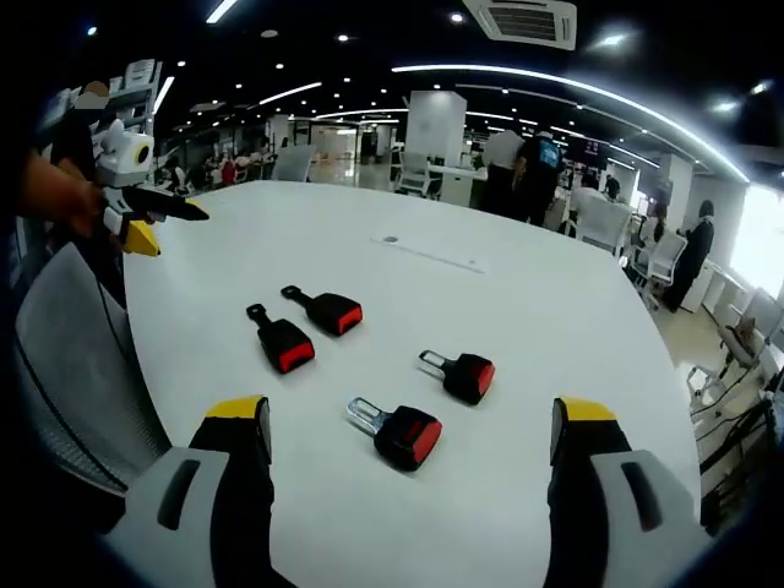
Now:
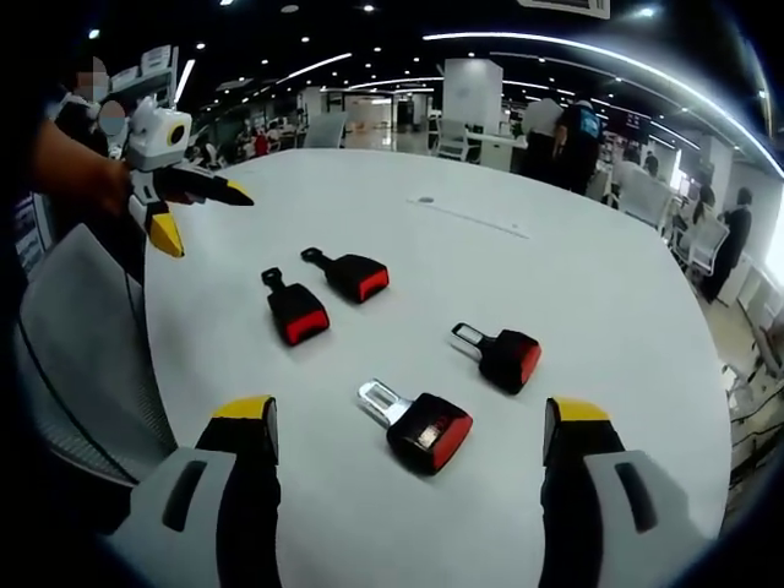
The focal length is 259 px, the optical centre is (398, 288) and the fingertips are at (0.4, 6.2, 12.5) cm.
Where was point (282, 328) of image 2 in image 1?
[274, 358]
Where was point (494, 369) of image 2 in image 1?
[456, 385]
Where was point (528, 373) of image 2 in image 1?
[485, 387]
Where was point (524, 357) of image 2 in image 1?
[481, 374]
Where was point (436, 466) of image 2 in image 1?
[416, 463]
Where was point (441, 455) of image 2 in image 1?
[419, 454]
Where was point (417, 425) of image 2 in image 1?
[398, 431]
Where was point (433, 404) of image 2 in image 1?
[409, 413]
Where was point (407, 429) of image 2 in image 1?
[390, 434]
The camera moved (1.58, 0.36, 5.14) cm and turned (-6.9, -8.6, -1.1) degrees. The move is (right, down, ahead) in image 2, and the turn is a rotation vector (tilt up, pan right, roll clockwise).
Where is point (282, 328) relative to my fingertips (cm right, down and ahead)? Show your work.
Match in image 1: (274, 358)
Lens distortion: too large to triangulate
Depth by eye ~ 24.5 cm
Right of the camera ~ -11.9 cm
Down from the camera ~ 4.1 cm
From the fingertips = (right, down, depth) - fingertips = (-11.9, 4.1, 24.5) - (0.4, 6.2, 12.5) = (-12.3, -2.1, 12.0) cm
Between the fingers? no
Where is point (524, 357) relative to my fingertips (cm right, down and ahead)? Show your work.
Match in image 1: (481, 374)
Lens distortion: noticeable, but triangulation still works here
With the camera's turn undone = (481, 374) rotated by (6.9, 8.6, 1.1) degrees = (521, 347)
Disparity in y = 347 - 357 = -10 px
Pixels from centre = 347 - 288 = 59 px
Depth = (focal length * move down - pixels from centre * move ahead) / disparity = (259 * 0.36 - 59 * 5.14) / (-10) = (93.24 - 303.26) / (-10) = -210.02 / (-10) = 21.0 cm
Right of the camera ~ 11.5 cm
Down from the camera ~ 6.2 cm
From the fingertips = (right, down, depth) - fingertips = (11.5, 6.2, 21.0) - (0.4, 6.2, 12.5) = (11.1, 0.0, 8.5) cm
Between the fingers? no
